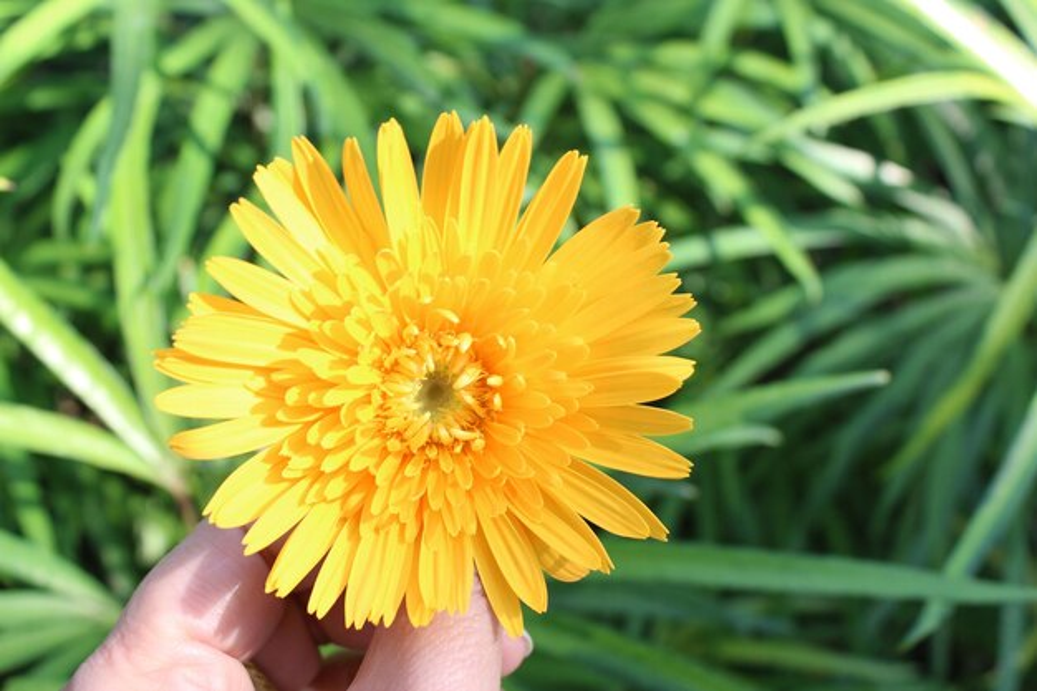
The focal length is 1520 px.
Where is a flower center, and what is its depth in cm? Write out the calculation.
Pixel: (436, 393)
Endpoints: (426, 332), (444, 451)
Apparent size = sqrt((444 - 426)**2 + (451 - 332)**2) = 120 px
Real size ~ 1.8 cm
Depth = focal length * real size / apparent size = 1520 * 1.8 / 120 = 22.8 cm
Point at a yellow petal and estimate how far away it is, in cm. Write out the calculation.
Pixel: (477, 183)
Endpoints: (471, 249), (482, 118)
Apparent size = sqrt((482 - 471)**2 + (249 - 118)**2) = 131 px
Real size ~ 1.9 cm
Depth = focal length * real size / apparent size = 1520 * 1.9 / 131 = 22.0 cm
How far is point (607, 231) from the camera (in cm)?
21.8
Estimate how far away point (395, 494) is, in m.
0.219
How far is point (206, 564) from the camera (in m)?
0.233
